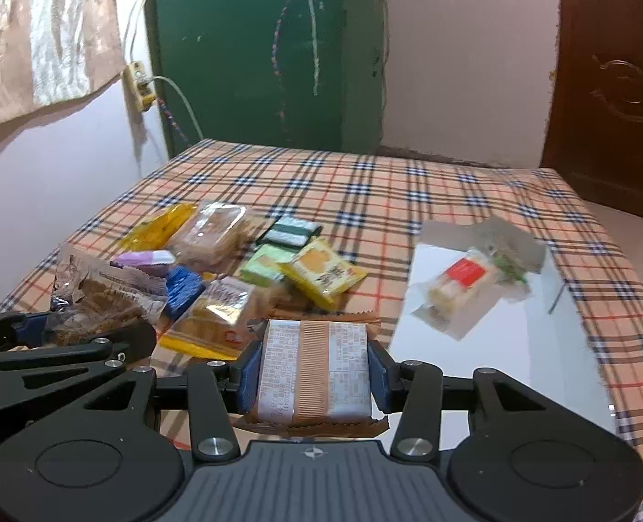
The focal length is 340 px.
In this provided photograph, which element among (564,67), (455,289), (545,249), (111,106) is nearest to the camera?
(455,289)

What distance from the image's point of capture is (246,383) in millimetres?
97

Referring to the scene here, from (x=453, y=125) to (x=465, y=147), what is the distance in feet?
0.436

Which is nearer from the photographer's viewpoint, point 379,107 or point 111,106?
point 111,106

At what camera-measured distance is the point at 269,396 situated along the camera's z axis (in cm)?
11.3

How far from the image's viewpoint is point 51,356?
0.091m

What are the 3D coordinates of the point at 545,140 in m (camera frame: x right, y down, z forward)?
(1.127, -0.607, 1.348)

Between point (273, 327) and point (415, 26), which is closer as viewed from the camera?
point (273, 327)

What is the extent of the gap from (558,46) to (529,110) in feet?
1.276

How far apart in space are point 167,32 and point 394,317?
103.5cm

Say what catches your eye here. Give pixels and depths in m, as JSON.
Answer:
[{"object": "white box", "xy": [483, 342], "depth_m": 0.282}, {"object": "brown-and-white wrapped snack bar", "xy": [314, 369], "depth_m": 0.123}]

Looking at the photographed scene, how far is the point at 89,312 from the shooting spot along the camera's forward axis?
143mm

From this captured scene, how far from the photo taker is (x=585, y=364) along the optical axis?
20.3 cm

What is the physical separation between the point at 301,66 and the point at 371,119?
1.729ft

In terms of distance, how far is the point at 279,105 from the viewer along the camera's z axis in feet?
2.744

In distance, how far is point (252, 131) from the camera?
2.961ft

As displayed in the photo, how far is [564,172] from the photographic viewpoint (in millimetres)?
1399

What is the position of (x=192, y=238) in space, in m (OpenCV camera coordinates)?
(-0.142, -0.025, 0.356)
